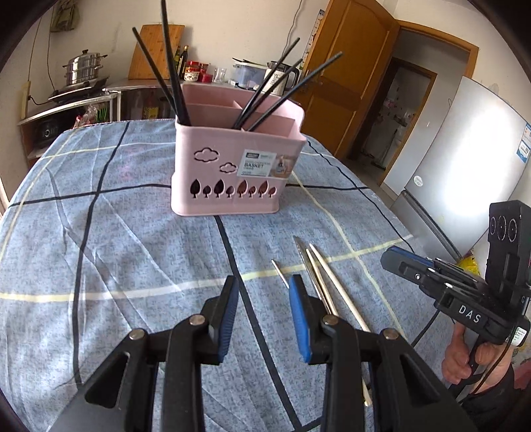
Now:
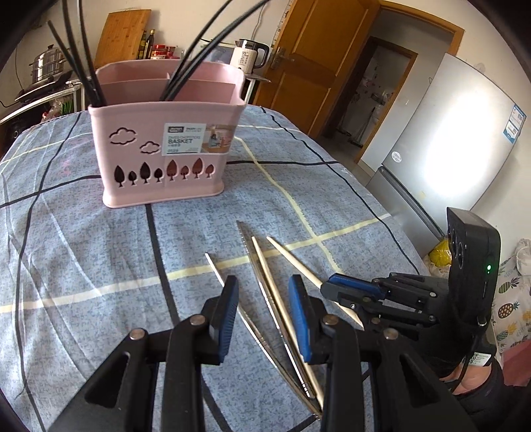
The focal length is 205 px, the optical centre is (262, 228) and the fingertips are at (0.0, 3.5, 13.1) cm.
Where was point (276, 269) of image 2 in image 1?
[326, 276]
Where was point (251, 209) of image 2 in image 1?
[303, 226]
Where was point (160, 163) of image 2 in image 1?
[233, 182]
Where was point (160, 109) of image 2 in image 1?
[241, 137]
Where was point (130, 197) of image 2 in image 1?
[201, 207]
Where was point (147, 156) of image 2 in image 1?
[224, 175]
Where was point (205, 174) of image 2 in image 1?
[268, 194]
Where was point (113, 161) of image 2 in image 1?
[192, 175]
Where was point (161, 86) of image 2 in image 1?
[234, 115]
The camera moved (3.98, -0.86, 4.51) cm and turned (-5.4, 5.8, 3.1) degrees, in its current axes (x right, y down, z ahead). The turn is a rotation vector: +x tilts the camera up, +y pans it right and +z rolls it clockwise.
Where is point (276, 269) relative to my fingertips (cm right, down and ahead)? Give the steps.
In image 1: (326, 276)
Lens distortion: too large to triangulate
Depth ≈ 19.0 cm
Right of the camera = (x − centre x) × depth ÷ focal length = (276 − 262) × 19.0 ÷ 205 = 1.3 cm
Down from the camera = (y − centre y) × depth ÷ focal length = (269 − 228) × 19.0 ÷ 205 = 3.8 cm
From the fingertips = (right, down, depth) − fingertips = (1.3, 3.8, 19.0) − (0.0, 3.5, 13.1) = (1.3, 0.3, 5.9) cm
Would closing now pinch that exact spot? no
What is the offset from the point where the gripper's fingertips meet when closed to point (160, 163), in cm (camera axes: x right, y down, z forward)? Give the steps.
In image 1: (233, 182)
Lens distortion: too large to triangulate
Depth ≈ 17.2 cm
Right of the camera ≈ -9.8 cm
Down from the camera ≈ -6.2 cm
From the fingertips = (right, down, depth) − fingertips = (-9.8, -6.2, 17.2) − (0.0, 3.5, 13.1) = (-9.8, -9.7, 4.1) cm
Would closing now pinch that exact spot? no
